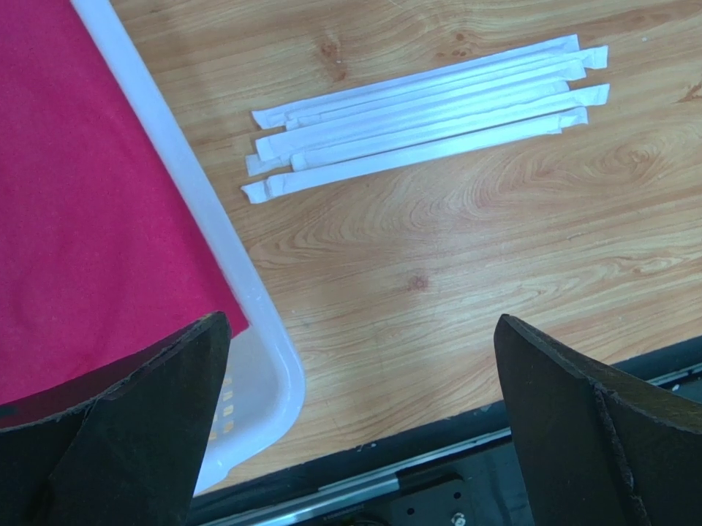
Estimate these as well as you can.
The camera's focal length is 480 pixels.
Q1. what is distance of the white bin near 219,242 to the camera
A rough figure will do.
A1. 232 millimetres.

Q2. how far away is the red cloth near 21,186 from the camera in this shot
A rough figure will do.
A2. 233 millimetres.

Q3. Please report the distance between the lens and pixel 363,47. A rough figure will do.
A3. 325 millimetres.

